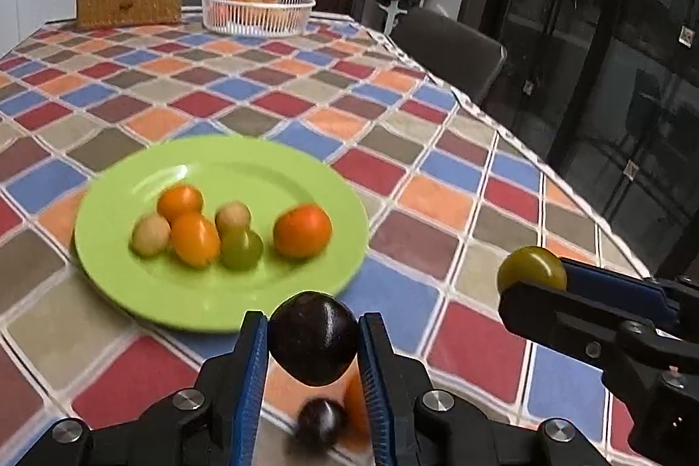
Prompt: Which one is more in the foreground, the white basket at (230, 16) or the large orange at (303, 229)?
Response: the large orange

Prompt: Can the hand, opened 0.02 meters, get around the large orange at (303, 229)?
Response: no

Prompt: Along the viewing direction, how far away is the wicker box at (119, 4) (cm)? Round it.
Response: roughly 76 centimeters

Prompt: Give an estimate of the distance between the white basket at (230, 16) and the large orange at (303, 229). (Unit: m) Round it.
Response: roughly 0.67 meters

